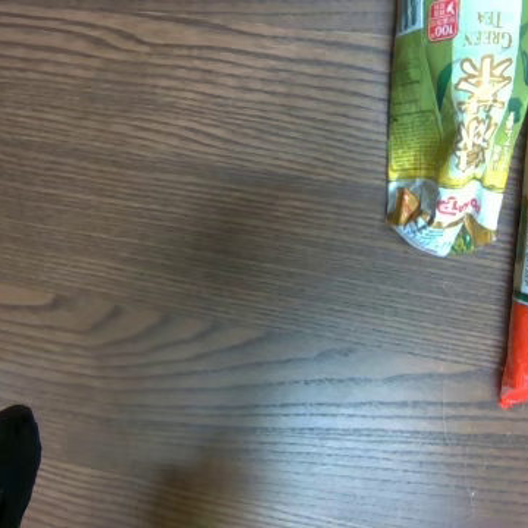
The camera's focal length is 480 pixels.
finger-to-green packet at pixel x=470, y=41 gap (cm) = 16.9
